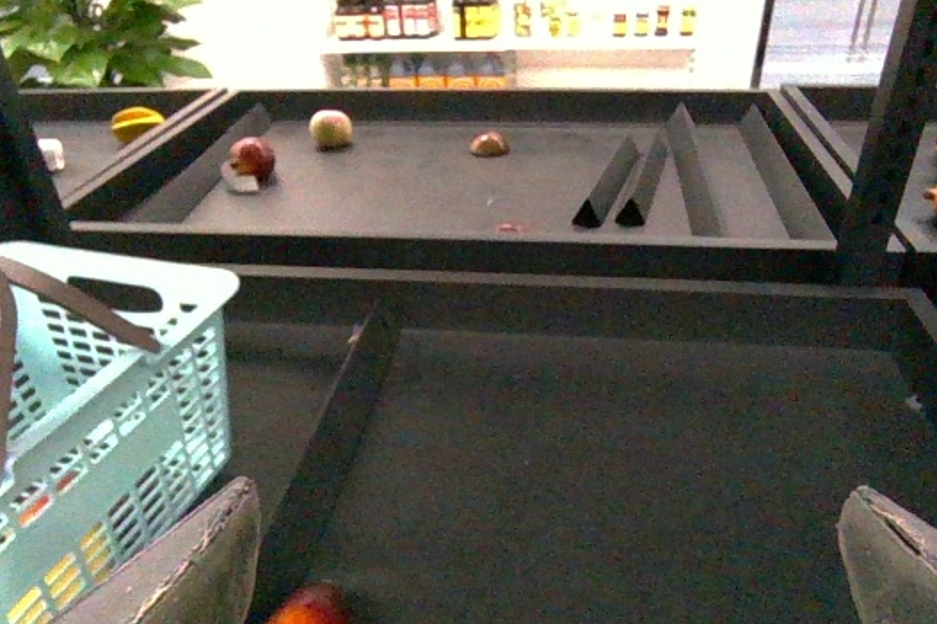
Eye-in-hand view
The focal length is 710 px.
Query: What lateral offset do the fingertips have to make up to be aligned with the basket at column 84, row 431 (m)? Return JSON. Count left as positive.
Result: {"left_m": 0.261}
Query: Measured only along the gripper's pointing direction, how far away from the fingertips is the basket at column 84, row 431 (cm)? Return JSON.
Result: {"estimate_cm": 27.6}
